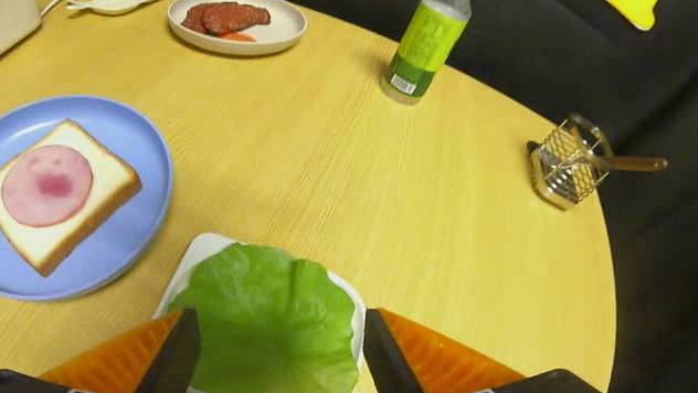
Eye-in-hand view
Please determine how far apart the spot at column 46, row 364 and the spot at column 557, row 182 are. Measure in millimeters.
556 mm.

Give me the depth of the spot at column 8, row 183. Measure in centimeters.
16.9 cm.

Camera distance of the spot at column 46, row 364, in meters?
0.144 m.

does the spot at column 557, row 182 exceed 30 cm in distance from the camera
Yep.

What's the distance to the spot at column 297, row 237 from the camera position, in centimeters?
27.7 cm.

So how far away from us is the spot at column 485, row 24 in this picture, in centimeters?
55.8 cm.

